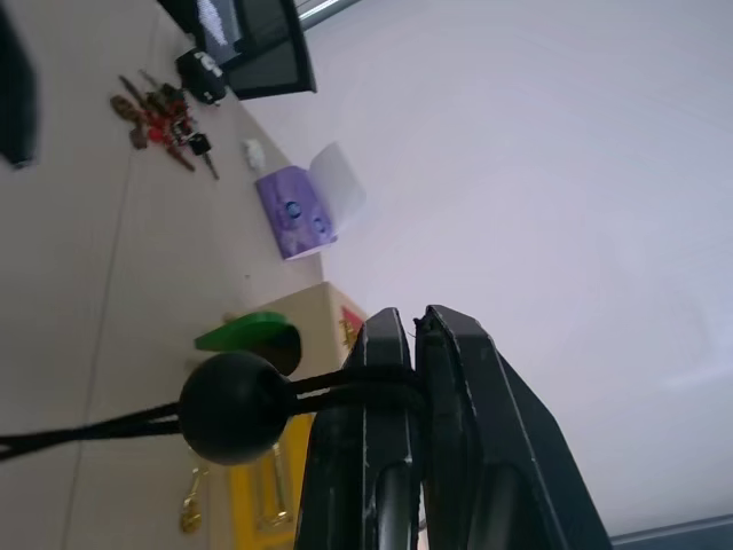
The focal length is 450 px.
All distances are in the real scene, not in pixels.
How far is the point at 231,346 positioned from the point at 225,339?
14mm

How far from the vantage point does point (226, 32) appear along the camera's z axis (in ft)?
2.829

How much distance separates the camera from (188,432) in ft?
0.264

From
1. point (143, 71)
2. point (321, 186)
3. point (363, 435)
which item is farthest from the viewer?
point (321, 186)

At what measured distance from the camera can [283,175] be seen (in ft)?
1.944

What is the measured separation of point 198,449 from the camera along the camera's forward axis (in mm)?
82

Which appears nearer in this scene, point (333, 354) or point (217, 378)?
point (217, 378)

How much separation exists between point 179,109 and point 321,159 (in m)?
0.193

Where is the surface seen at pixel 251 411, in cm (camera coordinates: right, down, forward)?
(-1.9, 2.4, 8.0)

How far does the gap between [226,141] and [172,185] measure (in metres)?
0.159

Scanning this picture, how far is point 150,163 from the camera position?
16.20 inches

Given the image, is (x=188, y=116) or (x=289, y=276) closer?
(x=188, y=116)

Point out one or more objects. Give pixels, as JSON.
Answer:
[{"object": "cord", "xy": [343, 390]}]

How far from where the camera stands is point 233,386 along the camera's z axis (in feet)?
0.265

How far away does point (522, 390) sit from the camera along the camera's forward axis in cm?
6.9

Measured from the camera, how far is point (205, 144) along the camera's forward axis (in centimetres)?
48.3

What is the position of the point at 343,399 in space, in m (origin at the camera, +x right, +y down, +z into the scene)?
(-0.003, 0.019, 0.069)
